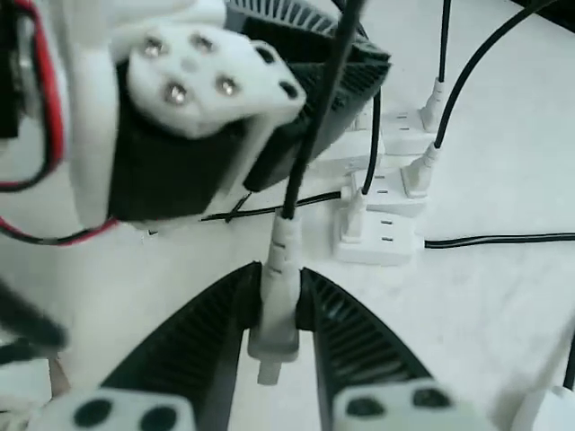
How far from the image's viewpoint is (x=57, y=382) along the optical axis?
217 mm

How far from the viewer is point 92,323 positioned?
23.8 cm

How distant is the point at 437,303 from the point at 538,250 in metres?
0.077

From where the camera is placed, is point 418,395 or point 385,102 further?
point 385,102

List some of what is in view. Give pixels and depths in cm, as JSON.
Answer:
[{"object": "white two-prong plug", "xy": [271, 335], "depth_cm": 12.1}, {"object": "white outlet block", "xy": [382, 241], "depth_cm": 26.0}]

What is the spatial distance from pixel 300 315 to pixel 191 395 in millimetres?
47

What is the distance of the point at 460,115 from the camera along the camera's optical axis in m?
0.316

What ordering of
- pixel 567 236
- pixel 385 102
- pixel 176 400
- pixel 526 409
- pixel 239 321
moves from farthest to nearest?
pixel 385 102 → pixel 567 236 → pixel 526 409 → pixel 239 321 → pixel 176 400

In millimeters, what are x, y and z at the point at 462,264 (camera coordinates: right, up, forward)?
(112, -35, 256)

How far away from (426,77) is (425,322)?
0.672 feet

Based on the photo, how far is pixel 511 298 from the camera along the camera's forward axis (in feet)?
0.803

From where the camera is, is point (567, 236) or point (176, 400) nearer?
point (176, 400)

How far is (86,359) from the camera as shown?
0.228 m

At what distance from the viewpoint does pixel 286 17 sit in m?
0.119

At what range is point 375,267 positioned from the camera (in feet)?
0.838

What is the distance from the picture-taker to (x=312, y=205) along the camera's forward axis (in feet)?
0.914

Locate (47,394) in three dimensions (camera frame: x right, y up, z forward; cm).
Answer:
(-11.7, -9.2, 20.3)

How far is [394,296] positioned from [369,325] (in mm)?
158
